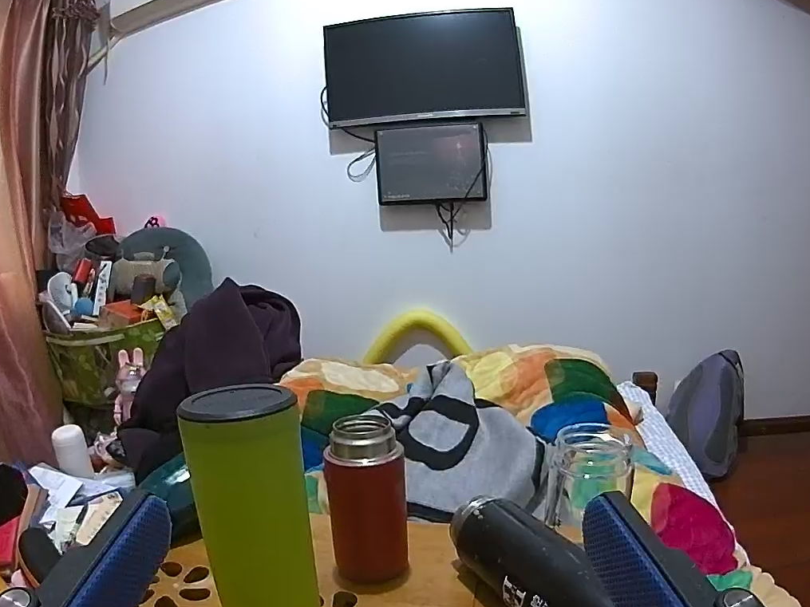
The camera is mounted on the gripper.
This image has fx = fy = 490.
Question: Could you tell me whether the red flask at (368, 504) would fit into a gap 2 cm wide?
Answer: no

Question: Which lies at the greater depth: the red flask at (368, 504) or the black bottle at (551, 604)?
Answer: red flask

